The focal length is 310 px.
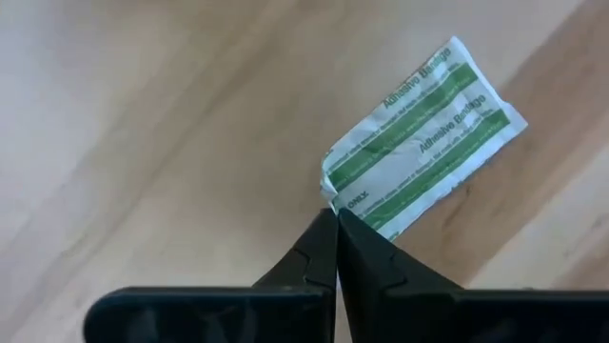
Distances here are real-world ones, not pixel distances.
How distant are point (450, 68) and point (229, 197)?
0.231ft

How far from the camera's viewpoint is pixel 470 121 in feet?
0.284

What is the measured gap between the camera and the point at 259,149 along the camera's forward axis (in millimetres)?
85

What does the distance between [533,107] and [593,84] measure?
0.055ft

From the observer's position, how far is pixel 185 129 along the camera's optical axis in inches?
3.29

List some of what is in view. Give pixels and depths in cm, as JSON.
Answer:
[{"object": "green-and-white strip packet", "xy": [424, 143], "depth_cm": 8.9}]

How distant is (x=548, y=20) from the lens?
0.080 metres

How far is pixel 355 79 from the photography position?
0.269 ft

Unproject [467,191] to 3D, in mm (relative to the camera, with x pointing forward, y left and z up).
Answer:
(90, -47, -5)

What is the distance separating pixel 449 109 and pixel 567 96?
3.2 centimetres

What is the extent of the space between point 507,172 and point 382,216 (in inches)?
1.50

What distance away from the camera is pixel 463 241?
92 millimetres

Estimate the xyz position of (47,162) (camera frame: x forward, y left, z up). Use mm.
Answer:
(84, 72, 3)

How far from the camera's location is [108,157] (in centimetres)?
8.5

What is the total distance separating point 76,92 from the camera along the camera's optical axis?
8.1cm
